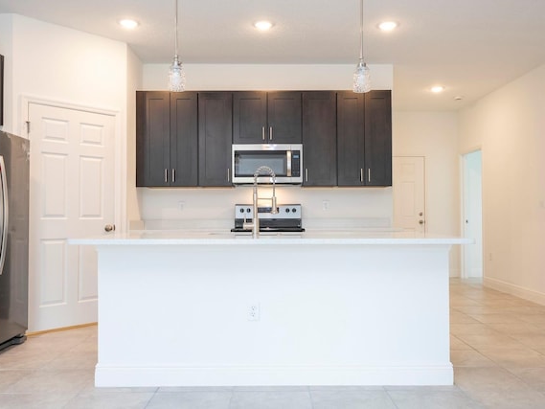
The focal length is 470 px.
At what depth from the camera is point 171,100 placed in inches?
189

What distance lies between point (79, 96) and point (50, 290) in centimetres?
169

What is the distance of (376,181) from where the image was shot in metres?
4.81

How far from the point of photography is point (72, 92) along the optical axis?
4113mm

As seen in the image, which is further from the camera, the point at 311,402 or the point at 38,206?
the point at 38,206

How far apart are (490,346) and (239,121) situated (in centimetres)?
300

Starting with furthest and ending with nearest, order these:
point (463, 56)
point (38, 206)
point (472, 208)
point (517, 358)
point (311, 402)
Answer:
point (472, 208)
point (463, 56)
point (38, 206)
point (517, 358)
point (311, 402)

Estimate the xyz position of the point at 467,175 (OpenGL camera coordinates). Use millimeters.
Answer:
(2918, 429, -7099)

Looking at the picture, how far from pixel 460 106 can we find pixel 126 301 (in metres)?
5.92

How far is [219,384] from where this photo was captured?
266cm

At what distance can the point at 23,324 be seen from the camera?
360 centimetres

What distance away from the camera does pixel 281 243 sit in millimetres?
2452

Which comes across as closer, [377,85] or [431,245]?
[431,245]

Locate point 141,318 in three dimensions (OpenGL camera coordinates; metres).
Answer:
(-0.74, -0.65, -2.68)

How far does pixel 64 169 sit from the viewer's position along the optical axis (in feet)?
13.2

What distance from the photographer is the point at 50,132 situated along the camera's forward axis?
3952mm

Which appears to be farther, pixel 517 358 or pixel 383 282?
pixel 517 358

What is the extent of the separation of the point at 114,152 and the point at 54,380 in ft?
7.24

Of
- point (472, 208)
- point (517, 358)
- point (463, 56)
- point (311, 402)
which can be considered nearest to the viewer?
point (311, 402)

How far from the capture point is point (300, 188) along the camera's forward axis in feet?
16.7

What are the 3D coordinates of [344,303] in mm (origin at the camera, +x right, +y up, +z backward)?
(407, -559, -2687)

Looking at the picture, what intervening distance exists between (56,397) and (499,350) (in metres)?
2.91

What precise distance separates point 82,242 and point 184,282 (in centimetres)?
61
